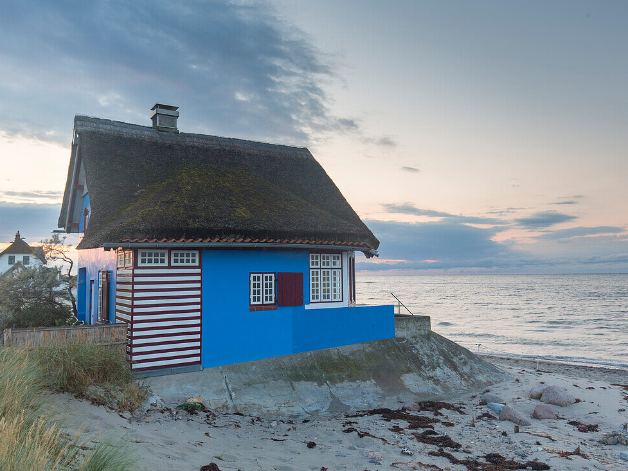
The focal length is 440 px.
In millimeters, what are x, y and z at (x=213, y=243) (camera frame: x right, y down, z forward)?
(-2689, 206, 11806)

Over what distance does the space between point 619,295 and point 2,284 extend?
83.3 metres

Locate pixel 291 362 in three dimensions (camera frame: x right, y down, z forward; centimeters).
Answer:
(-69, 386, 1342)

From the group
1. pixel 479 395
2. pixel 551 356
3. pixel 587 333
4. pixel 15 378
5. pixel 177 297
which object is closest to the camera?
pixel 15 378

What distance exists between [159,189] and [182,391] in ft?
20.0

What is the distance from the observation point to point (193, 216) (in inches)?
470

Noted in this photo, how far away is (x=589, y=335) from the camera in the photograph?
33803mm

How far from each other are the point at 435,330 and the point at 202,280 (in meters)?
30.5

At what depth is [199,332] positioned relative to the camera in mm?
12090

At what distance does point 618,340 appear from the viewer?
103ft

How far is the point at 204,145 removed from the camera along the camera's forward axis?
55.0ft

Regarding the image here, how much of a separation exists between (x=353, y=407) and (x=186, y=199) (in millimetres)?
7675

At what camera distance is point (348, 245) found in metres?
14.6

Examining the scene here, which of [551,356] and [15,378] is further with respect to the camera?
[551,356]

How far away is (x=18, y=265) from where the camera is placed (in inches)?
705

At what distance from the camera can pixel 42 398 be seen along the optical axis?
24.0 feet

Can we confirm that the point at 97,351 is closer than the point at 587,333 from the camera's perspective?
Yes

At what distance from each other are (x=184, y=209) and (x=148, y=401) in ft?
16.4

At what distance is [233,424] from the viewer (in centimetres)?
989

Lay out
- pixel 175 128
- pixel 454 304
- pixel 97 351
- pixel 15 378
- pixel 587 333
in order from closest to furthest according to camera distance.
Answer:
pixel 15 378, pixel 97 351, pixel 175 128, pixel 587 333, pixel 454 304

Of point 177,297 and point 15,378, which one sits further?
point 177,297

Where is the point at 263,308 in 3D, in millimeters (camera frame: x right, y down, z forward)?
(-1532, 2182, 13273)

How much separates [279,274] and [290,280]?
45 centimetres
